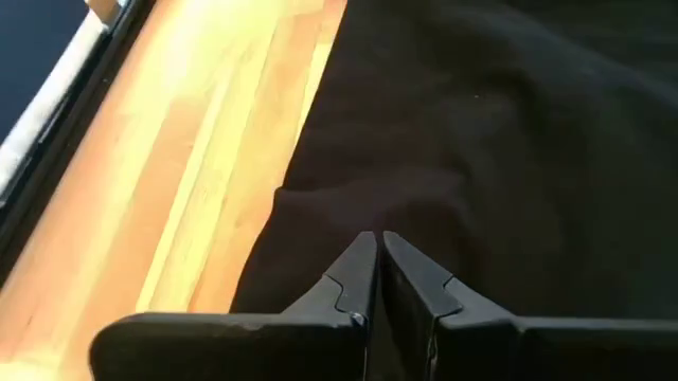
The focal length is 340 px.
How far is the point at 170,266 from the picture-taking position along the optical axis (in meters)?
0.231

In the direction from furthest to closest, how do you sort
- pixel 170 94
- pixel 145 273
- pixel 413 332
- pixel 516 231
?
pixel 170 94 → pixel 145 273 → pixel 516 231 → pixel 413 332

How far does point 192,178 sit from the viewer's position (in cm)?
26.3

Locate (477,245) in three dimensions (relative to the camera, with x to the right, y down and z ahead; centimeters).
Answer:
(6.7, 2.5, 17.0)

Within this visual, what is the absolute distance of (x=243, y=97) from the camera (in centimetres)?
29.0

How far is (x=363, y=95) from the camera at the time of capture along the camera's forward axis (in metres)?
0.234

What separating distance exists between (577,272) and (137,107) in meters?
0.377

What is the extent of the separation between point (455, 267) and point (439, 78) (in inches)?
4.89

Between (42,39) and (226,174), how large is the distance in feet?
0.763

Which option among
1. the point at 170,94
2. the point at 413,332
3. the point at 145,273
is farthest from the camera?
the point at 170,94

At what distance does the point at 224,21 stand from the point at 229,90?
0.112 meters

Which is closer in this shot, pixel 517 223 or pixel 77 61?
pixel 517 223

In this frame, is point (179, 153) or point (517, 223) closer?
point (517, 223)

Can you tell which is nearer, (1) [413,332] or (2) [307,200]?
(1) [413,332]

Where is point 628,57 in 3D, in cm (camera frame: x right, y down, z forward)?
(16.5, -7.9, 19.5)

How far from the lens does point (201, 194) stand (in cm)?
25.2

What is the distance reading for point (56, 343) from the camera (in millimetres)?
231

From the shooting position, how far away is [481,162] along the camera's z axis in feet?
0.626

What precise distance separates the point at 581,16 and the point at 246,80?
0.823 feet

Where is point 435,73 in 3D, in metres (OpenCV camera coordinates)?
(0.062, -0.080, 0.226)

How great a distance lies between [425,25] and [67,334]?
32.8cm

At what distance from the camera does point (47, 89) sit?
0.314 meters

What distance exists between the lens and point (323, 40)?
0.292 m
